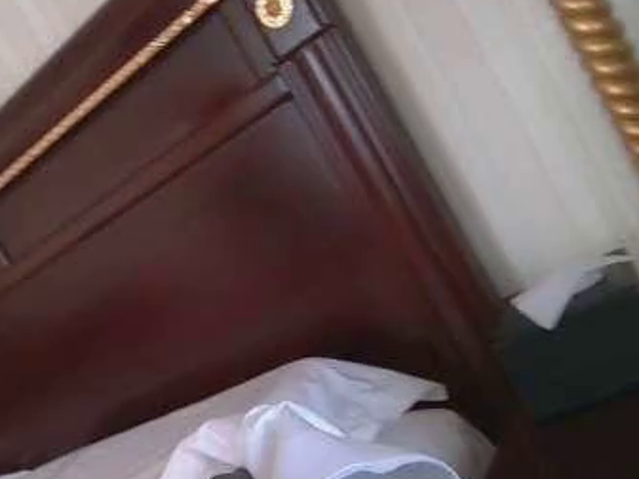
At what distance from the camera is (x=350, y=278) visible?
3.108 feet

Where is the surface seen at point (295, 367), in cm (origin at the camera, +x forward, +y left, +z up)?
(89.5, 2.9, -15.5)

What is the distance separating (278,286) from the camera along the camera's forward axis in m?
1.00

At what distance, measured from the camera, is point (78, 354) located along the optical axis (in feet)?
3.93

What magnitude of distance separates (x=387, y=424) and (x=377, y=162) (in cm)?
29.6

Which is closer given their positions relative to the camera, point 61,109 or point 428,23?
point 428,23

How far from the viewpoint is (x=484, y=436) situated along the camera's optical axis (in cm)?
89.4

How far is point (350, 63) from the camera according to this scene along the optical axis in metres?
0.85

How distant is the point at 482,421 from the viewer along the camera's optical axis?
2.949 ft

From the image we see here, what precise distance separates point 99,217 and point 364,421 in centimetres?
50.2

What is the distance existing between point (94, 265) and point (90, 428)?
32.6 cm

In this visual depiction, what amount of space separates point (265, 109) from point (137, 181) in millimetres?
233

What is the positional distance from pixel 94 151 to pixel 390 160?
0.44 metres

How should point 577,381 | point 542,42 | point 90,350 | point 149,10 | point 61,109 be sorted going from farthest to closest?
point 90,350 > point 61,109 > point 149,10 > point 542,42 > point 577,381

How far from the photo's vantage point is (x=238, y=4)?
87.7 centimetres

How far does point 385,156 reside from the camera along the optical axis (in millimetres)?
858

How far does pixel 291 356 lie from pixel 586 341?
1.559 feet

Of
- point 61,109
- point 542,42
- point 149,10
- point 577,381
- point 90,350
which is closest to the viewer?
point 577,381

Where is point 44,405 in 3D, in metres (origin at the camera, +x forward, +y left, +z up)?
(1.281, 0.497, -0.300)

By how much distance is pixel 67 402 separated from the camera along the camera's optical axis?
125.2 cm

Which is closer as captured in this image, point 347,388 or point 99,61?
point 347,388

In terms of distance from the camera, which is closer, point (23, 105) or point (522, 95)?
point (522, 95)

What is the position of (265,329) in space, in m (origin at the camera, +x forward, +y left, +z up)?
(1.028, 0.076, -0.126)
